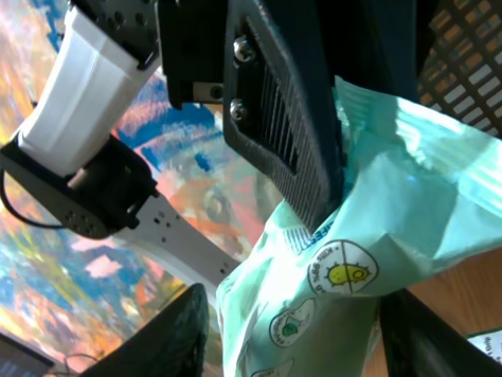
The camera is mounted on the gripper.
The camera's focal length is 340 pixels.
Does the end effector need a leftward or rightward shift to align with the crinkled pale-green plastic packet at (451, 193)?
right

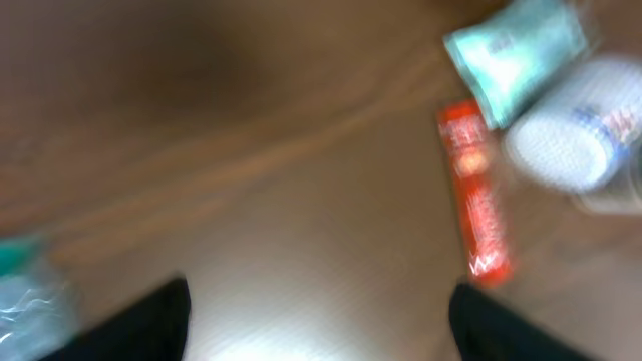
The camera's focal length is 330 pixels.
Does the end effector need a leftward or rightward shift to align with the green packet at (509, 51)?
right

